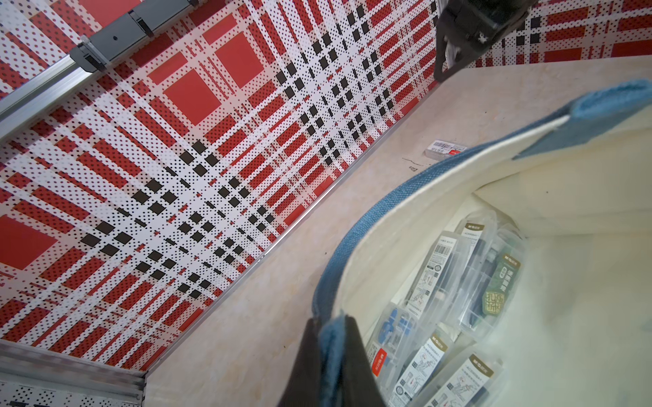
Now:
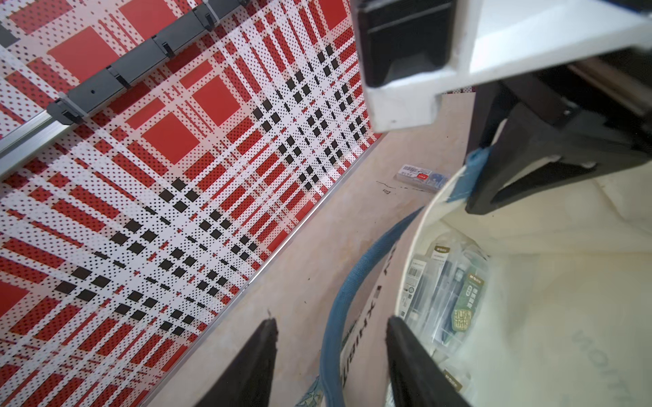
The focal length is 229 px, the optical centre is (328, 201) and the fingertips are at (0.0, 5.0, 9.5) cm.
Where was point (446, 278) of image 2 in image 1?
[478, 257]
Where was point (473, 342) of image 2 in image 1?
[506, 327]
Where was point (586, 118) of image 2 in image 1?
out of view
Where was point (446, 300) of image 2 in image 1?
[477, 281]
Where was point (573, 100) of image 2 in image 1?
out of view
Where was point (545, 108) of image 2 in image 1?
out of view
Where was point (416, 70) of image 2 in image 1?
out of view
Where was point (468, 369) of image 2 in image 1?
[500, 355]
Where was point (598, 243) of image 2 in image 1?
out of view
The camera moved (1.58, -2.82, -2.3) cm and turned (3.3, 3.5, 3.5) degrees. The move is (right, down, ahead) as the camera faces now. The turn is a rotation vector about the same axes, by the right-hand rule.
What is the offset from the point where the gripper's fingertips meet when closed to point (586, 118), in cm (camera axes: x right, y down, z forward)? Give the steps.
In image 1: out of view, so can't triangulate
Depth by eye ≈ 8.4 cm
Right of the camera ≈ 9.5 cm
Down from the camera ≈ -2.9 cm
From the fingertips = (right, down, depth) − fingertips = (9.5, -2.9, 8.4) − (0.0, 5.0, 9.5) = (9.5, -7.9, -1.1) cm
Between the fingers? no
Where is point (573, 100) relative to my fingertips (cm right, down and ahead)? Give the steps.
In image 1: out of view, so can't triangulate
Depth by eye ≈ 8.6 cm
Right of the camera ≈ 9.3 cm
Down from the camera ≈ -3.6 cm
From the fingertips = (right, down, depth) − fingertips = (9.3, -3.6, 8.6) − (0.0, 5.0, 9.5) = (9.3, -8.6, -0.9) cm
Between the fingers? no
